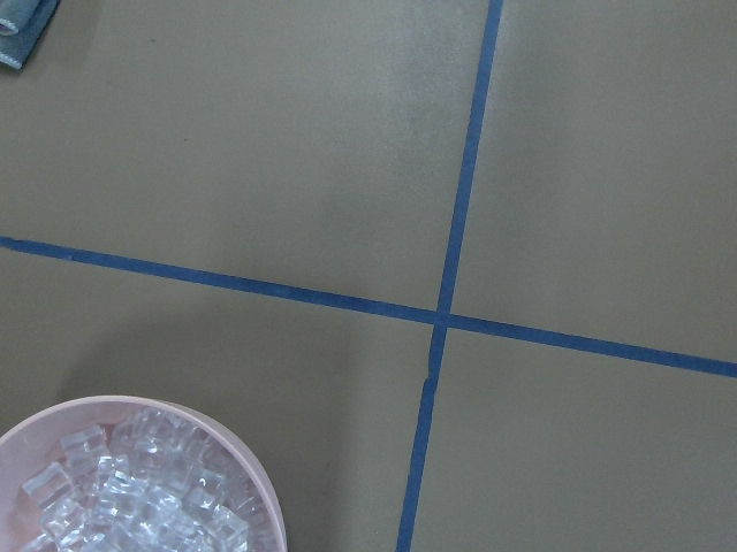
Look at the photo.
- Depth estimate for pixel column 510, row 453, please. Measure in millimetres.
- Roughly 384mm from the viewpoint.
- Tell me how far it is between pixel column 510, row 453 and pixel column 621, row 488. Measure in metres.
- About 0.081m apart.
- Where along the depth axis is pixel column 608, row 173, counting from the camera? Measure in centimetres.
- Looks like 39.8cm.
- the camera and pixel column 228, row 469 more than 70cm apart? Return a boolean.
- false
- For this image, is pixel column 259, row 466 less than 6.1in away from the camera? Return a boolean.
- false
